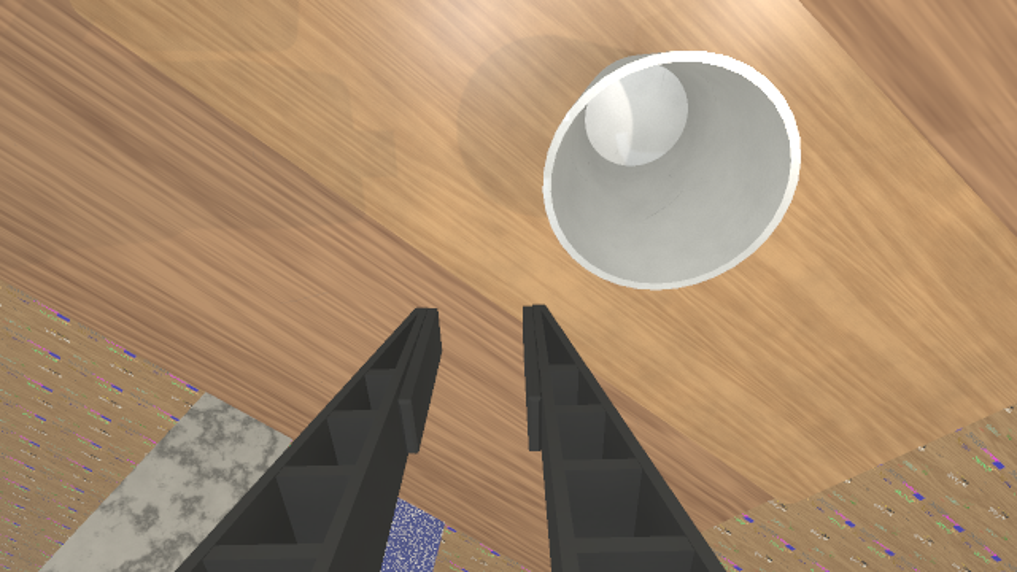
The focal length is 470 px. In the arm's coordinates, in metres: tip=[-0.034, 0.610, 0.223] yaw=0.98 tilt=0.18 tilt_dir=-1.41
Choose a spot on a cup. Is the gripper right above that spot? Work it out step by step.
Cup: at (671, 169)
Going straight down, the gripper lands at: (543, 118)
Error right in the picture ~ 0.070 m
Error up in the picture ~ -0.020 m
Picture right, in the arm's axes = (cos(yaw), sin(yaw)) = (cos(0.98), sin(0.98)) = (0.557, 0.830)
Picture up, in the arm's axes = (-sin(yaw), cos(yaw)) = (-0.830, 0.557)
Move = error right * picture right + error up * picture up = 0.070 * (0.557, 0.830) + (-0.020) * (-0.830, 0.557) = (0.056, 0.047) m
New position = tip + move = (-0.034, 0.610) + (0.056, 0.047) = (0.022, 0.657) m
Distance to move = sqrt(0.056**2 + 0.047**2) = 0.073 m
Lined up (within 0.02 m)? 0.073 >= 0.02, so no
